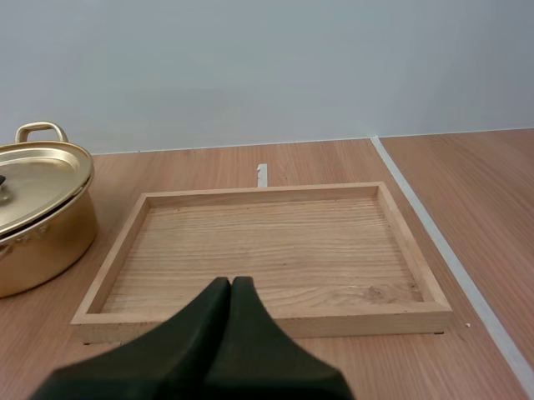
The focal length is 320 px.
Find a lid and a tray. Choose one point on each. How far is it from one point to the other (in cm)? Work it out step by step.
Lid: at (45, 172), depth ≈ 30.3 cm
Tray: at (330, 254), depth ≈ 28.2 cm
Gap across the image ≈ 27.5 cm
Depth gap = 30.3 - 28.2 = 2.1 cm
Straight-line distance = √(gap across the image² + depth gap²) = √(27.5² + 2.1²) = 27.6 cm
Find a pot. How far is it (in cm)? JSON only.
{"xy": [47, 212], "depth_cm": 25.2}
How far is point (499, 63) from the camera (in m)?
0.413
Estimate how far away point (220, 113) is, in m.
0.449
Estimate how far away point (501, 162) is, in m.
0.399
